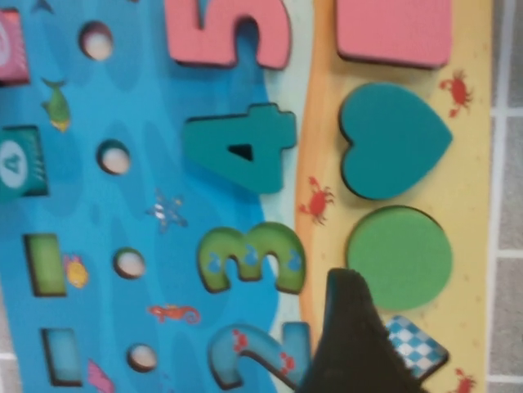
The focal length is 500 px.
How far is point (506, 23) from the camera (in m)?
0.159
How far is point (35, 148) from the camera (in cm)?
18.3
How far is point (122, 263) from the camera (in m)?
0.191
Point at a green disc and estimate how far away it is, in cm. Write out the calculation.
Location: (399, 258)
Edge pixels: (369, 215), (433, 298)
Size in pixels = √((433 - 369)² + (298 - 215)²) = 105 px
Real size ≈ 3.5 cm
Distance from the camera = focal length · real size / size in pixels = 500 · 3.5 / 105 = 16.7 cm
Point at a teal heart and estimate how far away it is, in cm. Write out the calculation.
Location: (391, 141)
Edge pixels: (343, 179), (422, 100)
Size in pixels = √((422 - 343)² + (179 - 100)²) = 112 px
Real size ≈ 3.5 cm
Distance from the camera = focal length · real size / size in pixels = 500 · 3.5 / 112 = 15.6 cm
